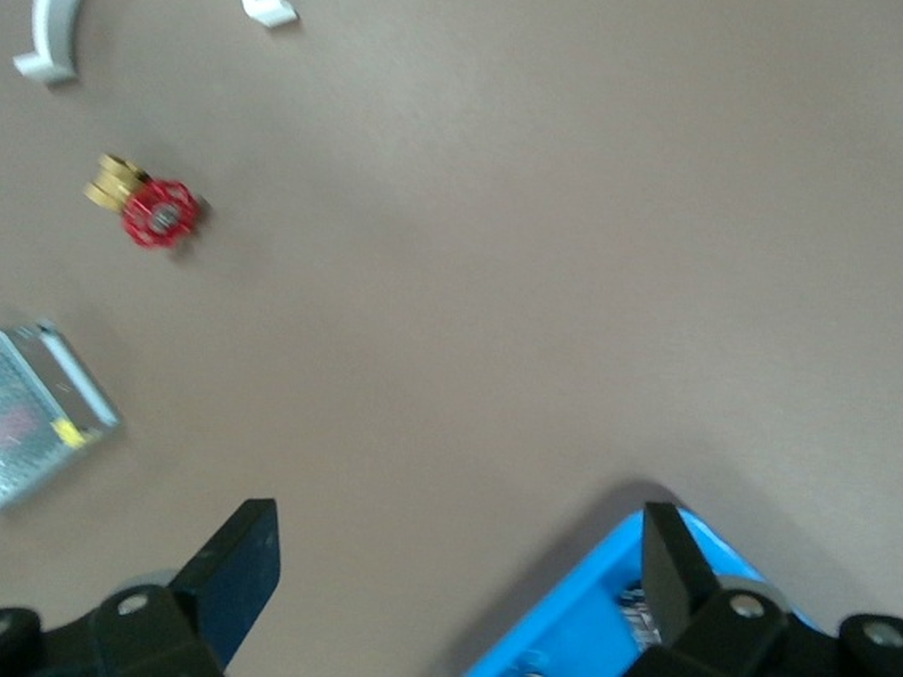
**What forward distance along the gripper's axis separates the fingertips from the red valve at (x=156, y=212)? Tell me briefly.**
Still 26.3 cm.

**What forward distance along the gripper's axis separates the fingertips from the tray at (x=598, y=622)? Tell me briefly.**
Still 27.2 cm.

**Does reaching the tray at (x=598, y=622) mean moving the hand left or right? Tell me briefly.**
My answer: right.

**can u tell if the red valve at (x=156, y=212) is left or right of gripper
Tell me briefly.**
Left!

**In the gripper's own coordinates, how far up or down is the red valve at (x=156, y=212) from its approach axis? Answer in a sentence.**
Move 10.0 cm up.

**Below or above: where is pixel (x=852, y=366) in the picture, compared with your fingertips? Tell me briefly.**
Pixel (x=852, y=366) appears above the fingertips in the picture.

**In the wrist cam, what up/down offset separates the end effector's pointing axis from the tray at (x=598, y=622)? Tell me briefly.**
Roughly 19.9 cm down.

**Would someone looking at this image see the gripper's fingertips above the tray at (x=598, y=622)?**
Yes.

